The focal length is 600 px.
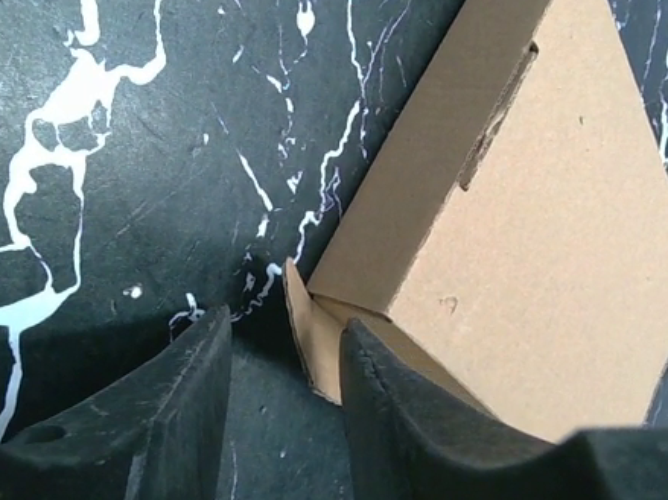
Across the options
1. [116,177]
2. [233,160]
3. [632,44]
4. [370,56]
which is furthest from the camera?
[632,44]

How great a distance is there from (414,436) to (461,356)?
0.098 m

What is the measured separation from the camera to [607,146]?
8.32 inches

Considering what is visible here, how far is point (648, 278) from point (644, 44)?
0.402 feet

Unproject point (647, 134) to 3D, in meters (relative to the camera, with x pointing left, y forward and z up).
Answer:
(-0.118, 0.233, 0.044)

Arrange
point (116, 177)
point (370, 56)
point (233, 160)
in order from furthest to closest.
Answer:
1. point (370, 56)
2. point (233, 160)
3. point (116, 177)

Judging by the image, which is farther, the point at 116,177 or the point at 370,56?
the point at 370,56

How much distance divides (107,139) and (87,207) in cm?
1.5

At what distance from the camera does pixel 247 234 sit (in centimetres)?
15.2

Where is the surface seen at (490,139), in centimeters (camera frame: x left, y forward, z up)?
(-4.2, 16.4, 3.0)

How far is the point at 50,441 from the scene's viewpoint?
70mm

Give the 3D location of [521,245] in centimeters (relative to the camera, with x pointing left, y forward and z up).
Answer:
(-5.6, 18.2, 0.1)

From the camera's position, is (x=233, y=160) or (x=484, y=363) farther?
(x=484, y=363)

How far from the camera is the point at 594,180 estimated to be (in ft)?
0.682

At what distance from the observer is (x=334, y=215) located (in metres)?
0.172

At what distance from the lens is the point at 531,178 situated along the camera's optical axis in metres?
0.181

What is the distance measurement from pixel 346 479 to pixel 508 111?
0.405ft

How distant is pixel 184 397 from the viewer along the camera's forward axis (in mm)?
91

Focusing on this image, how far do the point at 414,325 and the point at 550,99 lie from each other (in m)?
0.082

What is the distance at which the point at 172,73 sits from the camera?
13.1 cm

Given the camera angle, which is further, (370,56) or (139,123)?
(370,56)

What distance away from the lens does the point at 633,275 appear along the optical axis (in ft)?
0.804

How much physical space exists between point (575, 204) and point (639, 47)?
145mm
